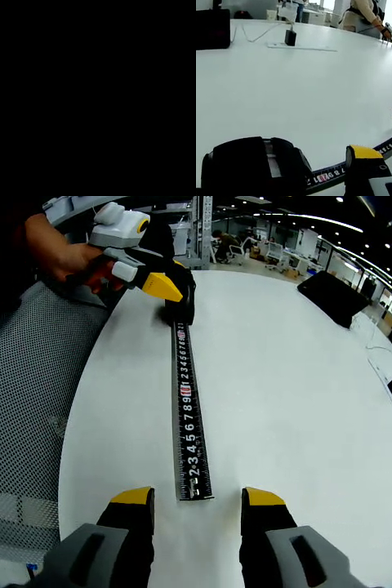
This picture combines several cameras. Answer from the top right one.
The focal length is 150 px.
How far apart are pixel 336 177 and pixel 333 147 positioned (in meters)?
0.058

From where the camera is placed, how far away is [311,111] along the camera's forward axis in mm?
276

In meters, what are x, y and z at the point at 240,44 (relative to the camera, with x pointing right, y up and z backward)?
(-0.186, 0.189, -0.488)

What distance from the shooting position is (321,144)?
0.722ft

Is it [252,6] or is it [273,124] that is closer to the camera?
[273,124]

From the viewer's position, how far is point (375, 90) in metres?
0.396

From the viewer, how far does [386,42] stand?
1.423 m

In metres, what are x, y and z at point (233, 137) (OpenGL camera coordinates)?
(-0.082, -0.058, -0.195)

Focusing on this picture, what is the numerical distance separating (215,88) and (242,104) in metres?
0.075

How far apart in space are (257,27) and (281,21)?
294 millimetres

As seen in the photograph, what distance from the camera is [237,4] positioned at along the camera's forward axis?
3.137 ft

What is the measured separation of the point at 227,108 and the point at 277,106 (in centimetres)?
8.8

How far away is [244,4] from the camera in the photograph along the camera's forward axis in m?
0.975

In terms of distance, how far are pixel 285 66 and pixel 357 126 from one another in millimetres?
244

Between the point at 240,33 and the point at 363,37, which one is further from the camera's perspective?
the point at 363,37

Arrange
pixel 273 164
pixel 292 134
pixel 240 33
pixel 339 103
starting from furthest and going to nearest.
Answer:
pixel 240 33
pixel 339 103
pixel 292 134
pixel 273 164

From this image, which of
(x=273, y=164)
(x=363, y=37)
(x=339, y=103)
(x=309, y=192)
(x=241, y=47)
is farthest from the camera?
(x=363, y=37)

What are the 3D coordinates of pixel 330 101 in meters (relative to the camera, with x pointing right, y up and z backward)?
(0.076, -0.008, -0.313)

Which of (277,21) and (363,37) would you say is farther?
(363,37)

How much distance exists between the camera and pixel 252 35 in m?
0.613

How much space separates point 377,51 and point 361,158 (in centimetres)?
97.9

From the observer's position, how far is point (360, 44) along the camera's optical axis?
0.896 m

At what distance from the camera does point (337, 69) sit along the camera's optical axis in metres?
0.460
